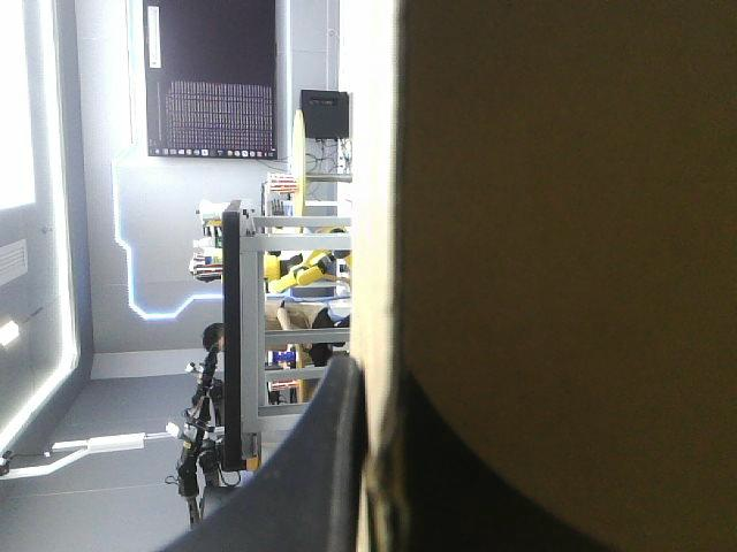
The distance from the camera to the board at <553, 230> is 9.0 centimeters.
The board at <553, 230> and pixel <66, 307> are 614.9 centimeters apart.
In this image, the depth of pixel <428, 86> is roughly 8.6 centimeters.
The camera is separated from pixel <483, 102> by 8.6 centimeters.
